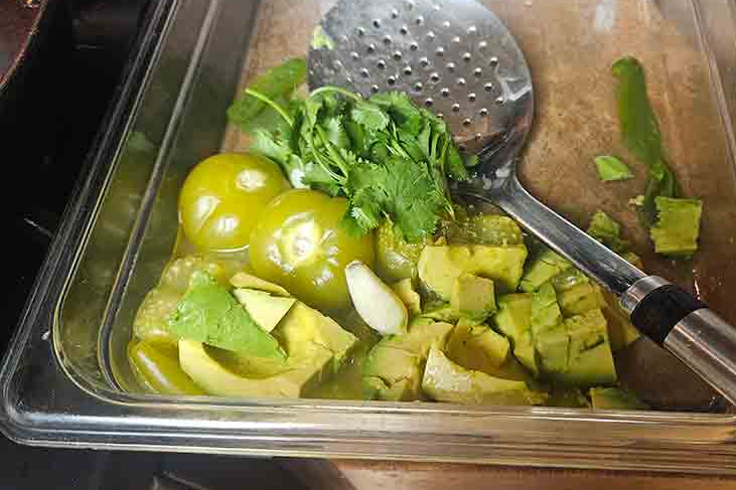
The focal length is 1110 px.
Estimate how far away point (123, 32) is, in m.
0.507
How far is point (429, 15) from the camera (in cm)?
51.4
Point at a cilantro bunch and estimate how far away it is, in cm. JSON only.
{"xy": [354, 149], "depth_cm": 46.5}
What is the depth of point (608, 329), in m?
0.434
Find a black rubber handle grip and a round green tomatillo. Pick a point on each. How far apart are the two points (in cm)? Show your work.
Black rubber handle grip: pixel (664, 311), depth ≈ 37.2 cm
Round green tomatillo: pixel (307, 248), depth ≈ 43.9 cm
Offset in the image plane ≈ 13.0 cm
Depth offset = 43.9 − 37.2 = 6.7 cm
Total distance = √(offset in the image plane² + depth offset²) = √(13.0² + 6.7²) = 14.6 cm
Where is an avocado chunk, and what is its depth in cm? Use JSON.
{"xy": [247, 384], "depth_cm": 40.5}
